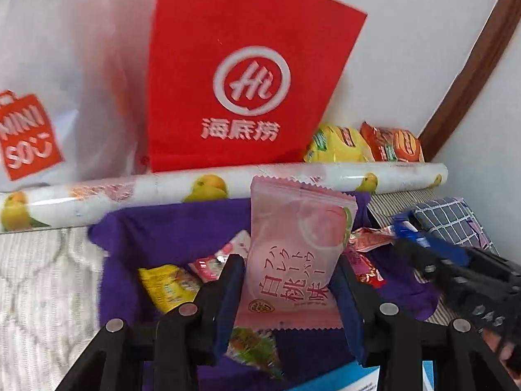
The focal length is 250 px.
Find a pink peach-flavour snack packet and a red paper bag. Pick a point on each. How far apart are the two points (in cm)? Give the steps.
Pink peach-flavour snack packet: pixel (292, 240), depth ≈ 10.6 cm
Red paper bag: pixel (247, 76), depth ≈ 24.3 cm
Difference across the image ≈ 15.3 cm
Depth difference = 24.3 − 10.6 = 13.7 cm
Total distance = √(difference across the image² + depth difference²) = √(15.3² + 13.7²) = 20.5 cm
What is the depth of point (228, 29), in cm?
19.6
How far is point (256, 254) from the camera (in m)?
0.106
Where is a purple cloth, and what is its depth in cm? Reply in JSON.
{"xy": [168, 224], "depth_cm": 25.4}
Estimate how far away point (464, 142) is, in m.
0.568
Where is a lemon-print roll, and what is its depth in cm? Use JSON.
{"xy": [210, 191], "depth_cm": 26.8}
